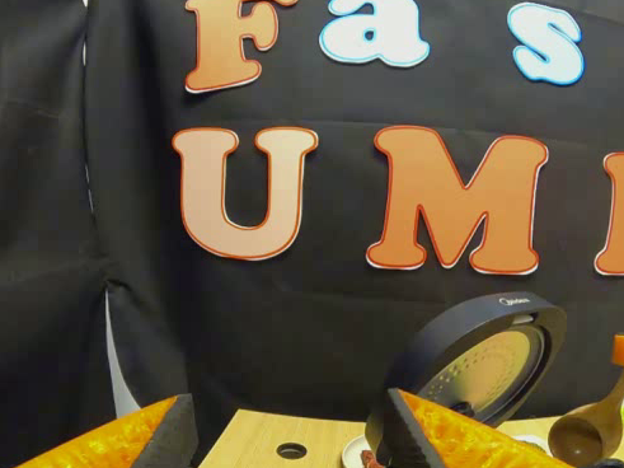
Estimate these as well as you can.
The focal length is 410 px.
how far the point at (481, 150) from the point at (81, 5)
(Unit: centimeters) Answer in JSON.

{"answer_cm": 115}

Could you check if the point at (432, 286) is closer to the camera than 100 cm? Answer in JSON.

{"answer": true}

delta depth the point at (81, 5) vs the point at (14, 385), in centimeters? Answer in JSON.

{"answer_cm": 25}

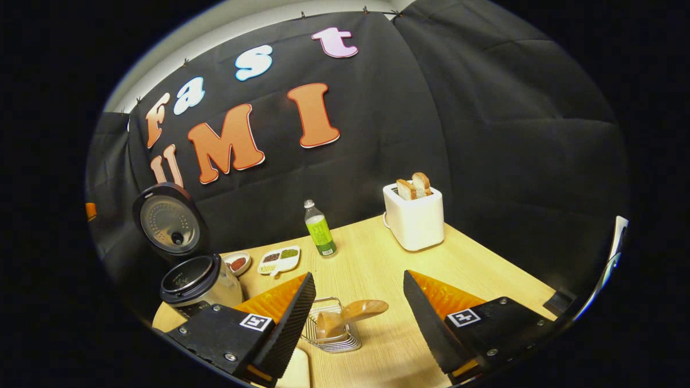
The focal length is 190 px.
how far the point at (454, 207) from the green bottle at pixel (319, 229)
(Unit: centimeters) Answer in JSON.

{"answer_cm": 69}

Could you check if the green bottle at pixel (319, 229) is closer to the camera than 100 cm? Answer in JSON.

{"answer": true}

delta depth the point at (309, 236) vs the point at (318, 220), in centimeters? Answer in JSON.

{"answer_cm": 23}

